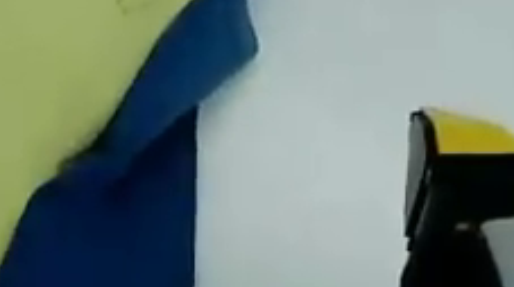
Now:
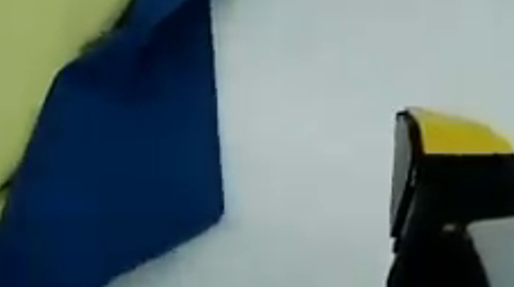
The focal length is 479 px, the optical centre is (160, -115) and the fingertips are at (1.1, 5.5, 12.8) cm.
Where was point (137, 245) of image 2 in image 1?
out of view
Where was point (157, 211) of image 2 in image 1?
out of view
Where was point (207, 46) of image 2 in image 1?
[189, 164]
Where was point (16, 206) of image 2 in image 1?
out of view
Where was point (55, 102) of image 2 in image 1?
[32, 219]
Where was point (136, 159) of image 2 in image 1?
[112, 279]
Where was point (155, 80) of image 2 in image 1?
[132, 206]
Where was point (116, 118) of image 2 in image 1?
[92, 240]
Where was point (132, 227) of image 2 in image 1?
out of view
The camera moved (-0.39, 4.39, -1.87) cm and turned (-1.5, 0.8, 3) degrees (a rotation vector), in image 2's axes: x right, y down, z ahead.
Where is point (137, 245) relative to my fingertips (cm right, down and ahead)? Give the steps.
Match in image 1: out of view, so can't triangulate
Depth by eye ≈ 13.5 cm
Right of the camera ≈ -0.8 cm
Down from the camera ≈ 12.8 cm
From the fingertips = (right, down, depth) − fingertips = (-0.8, 12.8, 13.5) − (1.1, 5.5, 12.8) = (-1.9, 7.3, 0.7) cm
Between the fingers? no
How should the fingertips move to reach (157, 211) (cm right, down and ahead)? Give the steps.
Match in image 1: out of view, so can't triangulate
Depth by eye ≈ 14.6 cm
Right of the camera ≈ -0.1 cm
Down from the camera ≈ 11.9 cm
From the fingertips = (right, down, depth) − fingertips = (-0.1, 11.9, 14.6) − (1.1, 5.5, 12.8) = (-1.2, 6.4, 1.8) cm
Between the fingers? no
